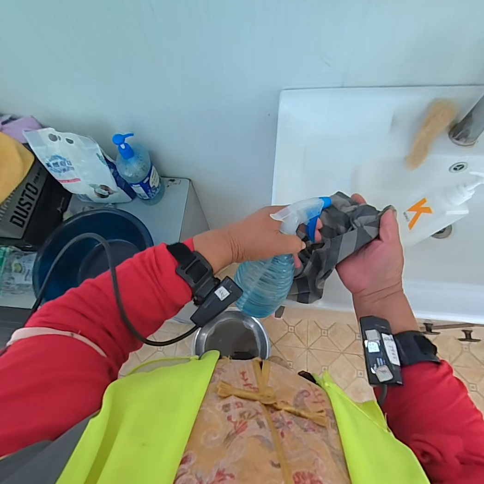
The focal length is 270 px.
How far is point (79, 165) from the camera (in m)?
0.77
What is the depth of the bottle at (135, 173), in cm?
82.7
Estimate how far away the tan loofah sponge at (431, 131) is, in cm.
56.1
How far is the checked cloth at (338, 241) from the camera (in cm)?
40.8
